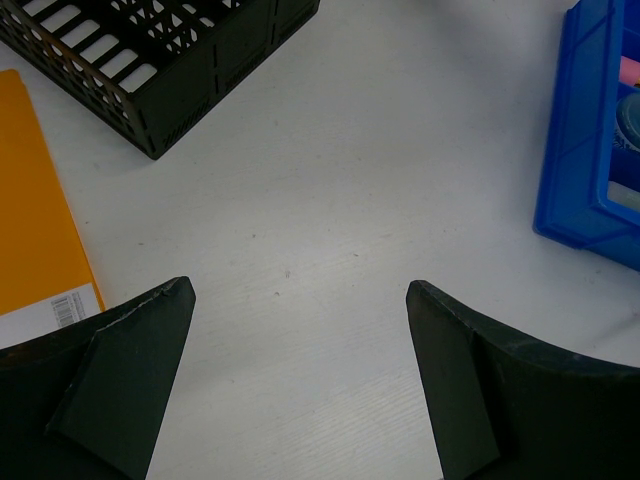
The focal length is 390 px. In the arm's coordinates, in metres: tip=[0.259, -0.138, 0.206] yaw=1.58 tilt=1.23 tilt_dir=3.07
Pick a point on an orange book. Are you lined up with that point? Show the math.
Orange book: pixel (50, 292)
Going straight down, the gripper lands at: (258, 338)
Error right in the image ≈ -0.161 m
Error up in the image ≈ 0.028 m
Image right, in the arm's axes = (cos(yaw), sin(yaw)) = (cos(1.58), sin(1.58)) = (-0.009, 1.000)
Image up, in the arm's axes = (-sin(yaw), cos(yaw)) = (-1.000, -0.009)
Move = error right × image right + error up × image up = -0.161 × (-0.009, 1.000) + 0.028 × (-1.000, -0.009) = (-0.027, -0.161) m
Target = tip + move = (0.259, -0.138) + (-0.027, -0.161) = (0.232, -0.299) m
Length of the move = √((-0.027)² + (-0.161)²) = 0.163 m
Lined up (within 0.02 m)? 0.163 ≥ 0.02, so no
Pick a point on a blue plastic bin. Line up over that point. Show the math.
Blue plastic bin: pixel (576, 215)
Going straight down, the gripper lands at: (258, 338)
Error right in the image ≈ 0.284 m
Error up in the image ≈ 0.112 m
Image right, in the arm's axes = (cos(yaw), sin(yaw)) = (cos(1.58), sin(1.58)) = (-0.009, 1.000)
Image up, in the arm's axes = (-sin(yaw), cos(yaw)) = (-1.000, -0.009)
Move = error right × image right + error up × image up = 0.284 × (-0.009, 1.000) + 0.112 × (-1.000, -0.009) = (-0.115, 0.283) m
Target = tip + move = (0.259, -0.138) + (-0.115, 0.283) = (0.144, 0.145) m
Length of the move = √((-0.115)² + 0.283²) = 0.305 m
Lined up already (within 0.02 m)? 0.305 ≥ 0.02, so no
